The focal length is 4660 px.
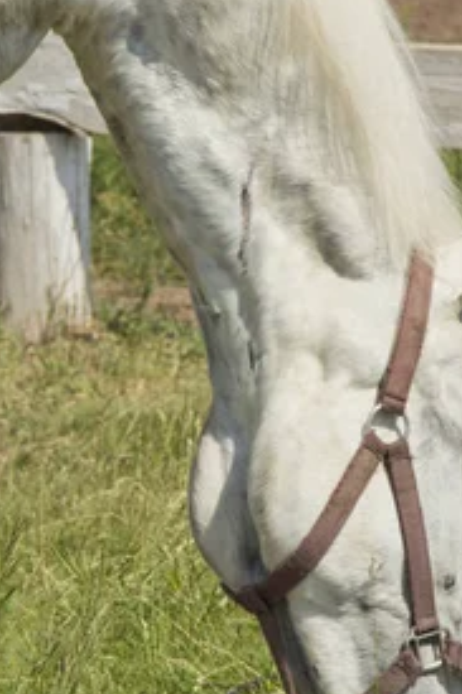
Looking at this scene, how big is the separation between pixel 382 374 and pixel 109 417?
4.58 meters

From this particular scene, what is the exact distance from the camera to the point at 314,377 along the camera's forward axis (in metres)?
6.61

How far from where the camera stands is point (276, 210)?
6674 millimetres

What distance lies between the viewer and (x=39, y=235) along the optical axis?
12883mm

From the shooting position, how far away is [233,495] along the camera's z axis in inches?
263

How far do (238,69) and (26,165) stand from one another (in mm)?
6302

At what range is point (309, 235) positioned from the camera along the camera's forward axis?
21.9 feet

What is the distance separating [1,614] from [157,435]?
2070 millimetres

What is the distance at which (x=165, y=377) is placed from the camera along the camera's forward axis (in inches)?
475

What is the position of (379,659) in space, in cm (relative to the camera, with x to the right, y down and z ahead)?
(21, 44, 662)

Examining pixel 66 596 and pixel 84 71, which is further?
pixel 66 596

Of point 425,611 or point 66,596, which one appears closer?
point 425,611

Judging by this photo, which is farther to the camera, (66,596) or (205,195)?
(66,596)

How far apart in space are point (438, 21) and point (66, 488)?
963 cm

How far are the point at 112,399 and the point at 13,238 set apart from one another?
4.79 ft

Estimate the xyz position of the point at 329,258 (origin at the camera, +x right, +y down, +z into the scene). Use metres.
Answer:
(0.14, -0.13, 6.67)

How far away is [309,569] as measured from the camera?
6534 millimetres

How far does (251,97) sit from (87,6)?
28 cm

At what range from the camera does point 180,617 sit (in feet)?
28.7

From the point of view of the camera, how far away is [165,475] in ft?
33.7

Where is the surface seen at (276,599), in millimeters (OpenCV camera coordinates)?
(64, 357, 6606)
